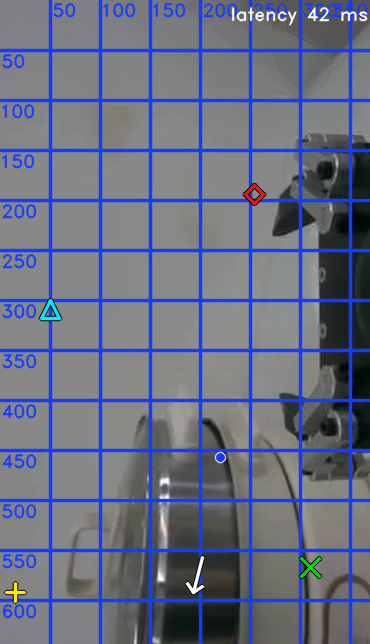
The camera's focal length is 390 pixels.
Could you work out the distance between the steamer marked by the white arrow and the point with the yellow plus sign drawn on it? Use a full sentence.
From the steamer marked by the white arrow to the point with the yellow plus sign drawn on it it is 66 centimetres.
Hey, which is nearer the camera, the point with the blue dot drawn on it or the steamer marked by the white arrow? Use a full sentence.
Comparing the point with the blue dot drawn on it and the steamer marked by the white arrow, the smaller distance from the camera belongs to the steamer marked by the white arrow.
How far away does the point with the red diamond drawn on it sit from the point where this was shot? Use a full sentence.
The camera's distance to the point with the red diamond drawn on it comes out to 70 centimetres.
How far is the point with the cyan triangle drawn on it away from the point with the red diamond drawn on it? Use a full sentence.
As the crow flies, the point with the cyan triangle drawn on it to the point with the red diamond drawn on it is 42 centimetres.
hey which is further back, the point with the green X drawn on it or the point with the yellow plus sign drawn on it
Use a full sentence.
Measured from the camera, the farther of the point with the green X drawn on it and the point with the yellow plus sign drawn on it is the point with the yellow plus sign drawn on it.
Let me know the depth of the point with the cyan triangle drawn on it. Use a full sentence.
The estimated depth of the point with the cyan triangle drawn on it from the camera is 69 centimetres.
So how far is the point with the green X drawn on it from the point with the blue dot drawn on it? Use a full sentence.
The segment joining the point with the green X drawn on it and the point with the blue dot drawn on it has a length of 11 centimetres.
